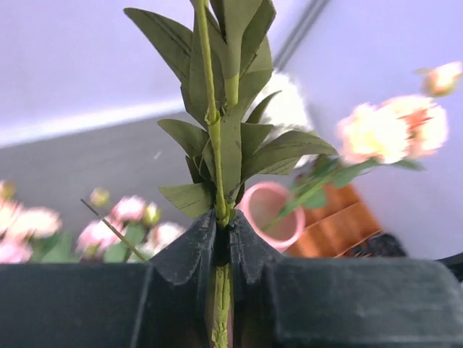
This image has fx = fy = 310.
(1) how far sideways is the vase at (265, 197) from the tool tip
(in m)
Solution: Roughly 0.057 m to the right.
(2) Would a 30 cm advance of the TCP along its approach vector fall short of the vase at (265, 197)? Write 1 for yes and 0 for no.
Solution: 0
